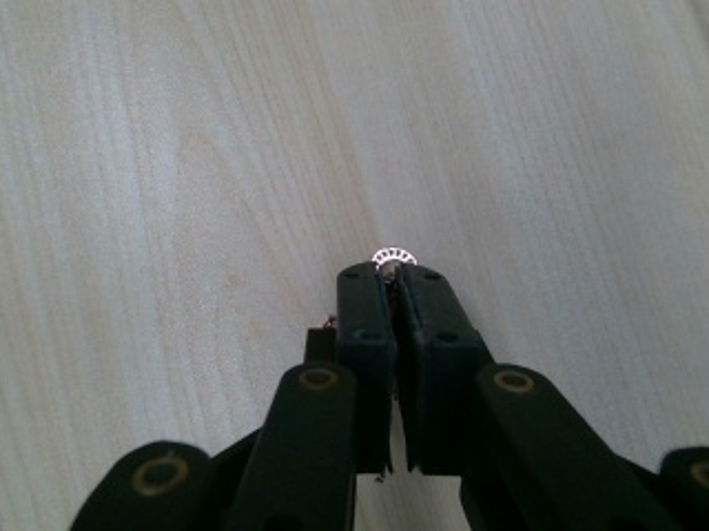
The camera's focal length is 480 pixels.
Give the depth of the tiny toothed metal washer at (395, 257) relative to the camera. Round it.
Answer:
roughly 12 cm
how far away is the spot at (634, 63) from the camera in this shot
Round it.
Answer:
roughly 12 cm
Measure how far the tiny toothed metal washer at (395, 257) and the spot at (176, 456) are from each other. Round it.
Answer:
roughly 7 cm
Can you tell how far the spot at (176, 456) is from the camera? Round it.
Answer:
roughly 6 cm
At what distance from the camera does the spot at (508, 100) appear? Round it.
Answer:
roughly 12 cm
